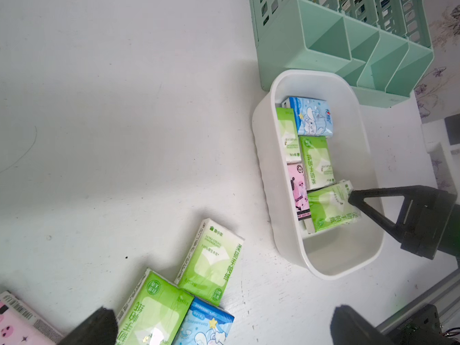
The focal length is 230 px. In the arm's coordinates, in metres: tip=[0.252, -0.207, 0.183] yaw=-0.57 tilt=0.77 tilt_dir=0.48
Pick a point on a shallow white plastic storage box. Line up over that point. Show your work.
Shallow white plastic storage box: pixel (357, 238)
Spot straight below the gripper: (155, 264)
Gap right in the picture ≈ 0.279 m
Gap up in the picture ≈ 0.024 m
Picture right, in the arm's axes = (cos(yaw), sin(yaw)) = (cos(-0.57), sin(-0.57)) = (0.842, -0.540)
Picture up, in the arm's axes = (-sin(yaw), cos(yaw)) = (0.540, 0.842)
Move = gap right × picture right + gap up × picture up = 0.279 × (0.842, -0.540) + 0.024 × (0.540, 0.842) = (0.248, -0.130) m
Target = tip + move = (0.252, -0.207) + (0.248, -0.130) = (0.500, -0.337) m
Distance to move = √(0.248² + (-0.130)²) = 0.280 m
Already lined up (within 0.02 m)? 0.280 ≥ 0.02, so no
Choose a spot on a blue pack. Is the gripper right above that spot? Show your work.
Blue pack: pixel (198, 343)
Spot straight below the gripper: (155, 264)
Gap right in the picture ≈ 0.042 m
Gap up in the picture ≈ -0.069 m
Picture right, in the arm's axes = (cos(yaw), sin(yaw)) = (cos(-0.57), sin(-0.57)) = (0.842, -0.540)
Picture up, in the arm's axes = (-sin(yaw), cos(yaw)) = (0.540, 0.842)
Move = gap right × picture right + gap up × picture up = 0.042 × (0.842, -0.540) + (-0.069) × (0.540, 0.842) = (-0.002, -0.081) m
Target = tip + move = (0.252, -0.207) + (-0.002, -0.081) = (0.250, -0.288) m
Distance to move = √((-0.002)² + (-0.081)²) = 0.081 m
Lined up (within 0.02 m)? 0.081 ≥ 0.02, so no
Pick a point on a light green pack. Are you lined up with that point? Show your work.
Light green pack: pixel (151, 316)
Spot straight below the gripper: (155, 264)
Gap right in the picture ≈ -0.006 m
Gap up in the picture ≈ -0.039 m
Picture right, in the arm's axes = (cos(yaw), sin(yaw)) = (cos(-0.57), sin(-0.57)) = (0.842, -0.540)
Picture up, in the arm's axes = (-sin(yaw), cos(yaw)) = (0.540, 0.842)
Move = gap right × picture right + gap up × picture up = -0.006 × (0.842, -0.540) + (-0.039) × (0.540, 0.842) = (-0.026, -0.030) m
Target = tip + move = (0.252, -0.207) + (-0.026, -0.030) = (0.226, -0.237) m
Distance to move = √((-0.026)² + (-0.030)²) = 0.040 m
Lined up (within 0.02 m)? 0.040 ≥ 0.02, so no
